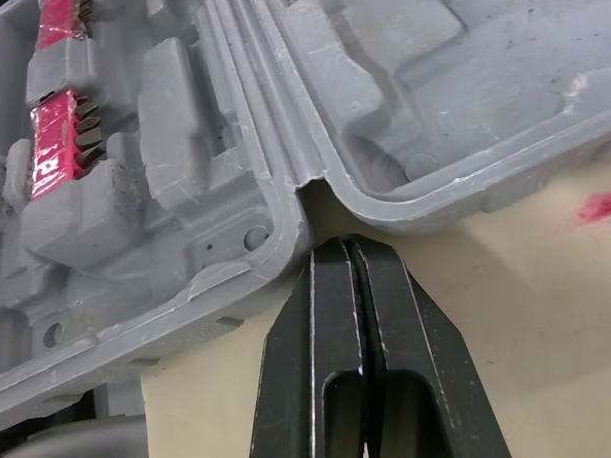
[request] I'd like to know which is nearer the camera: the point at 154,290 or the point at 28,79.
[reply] the point at 154,290
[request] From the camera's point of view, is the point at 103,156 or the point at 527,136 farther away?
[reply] the point at 103,156
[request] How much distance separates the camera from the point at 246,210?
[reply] 10.9 cm
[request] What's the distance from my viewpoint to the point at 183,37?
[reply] 15.8 cm
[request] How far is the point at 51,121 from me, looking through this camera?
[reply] 14.6 cm
